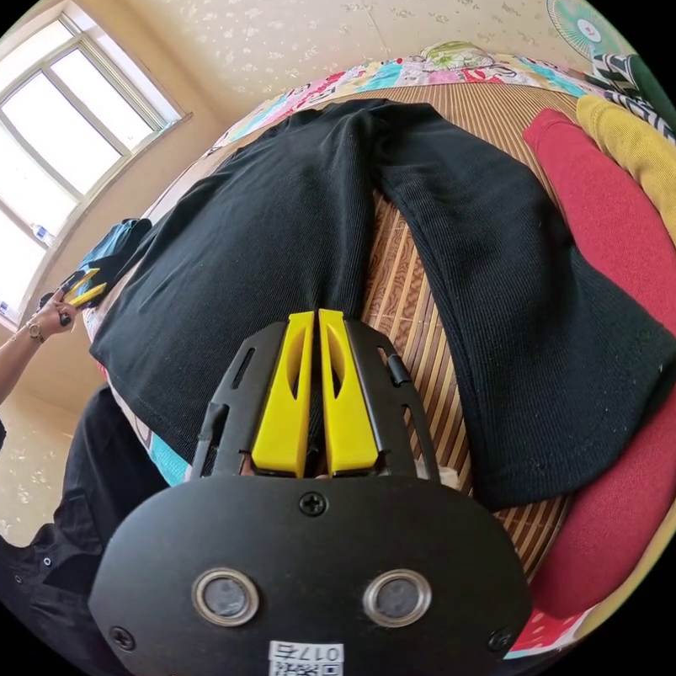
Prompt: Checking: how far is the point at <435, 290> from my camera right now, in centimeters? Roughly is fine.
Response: 15 cm

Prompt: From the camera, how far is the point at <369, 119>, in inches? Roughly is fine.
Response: 10 in

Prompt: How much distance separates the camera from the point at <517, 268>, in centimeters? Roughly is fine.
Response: 13 cm

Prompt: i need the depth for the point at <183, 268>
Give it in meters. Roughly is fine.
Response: 0.30 m

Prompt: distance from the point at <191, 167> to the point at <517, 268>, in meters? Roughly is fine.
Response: 1.45 m

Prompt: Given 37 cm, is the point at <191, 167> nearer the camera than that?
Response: no

